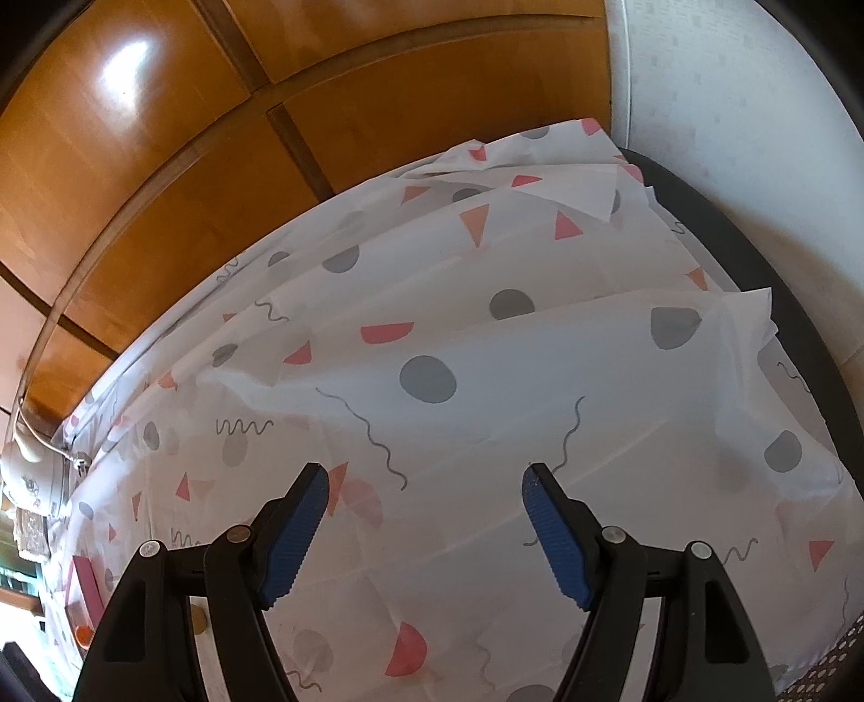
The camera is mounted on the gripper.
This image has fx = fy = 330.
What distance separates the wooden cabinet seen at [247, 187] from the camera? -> 25.6 centimetres
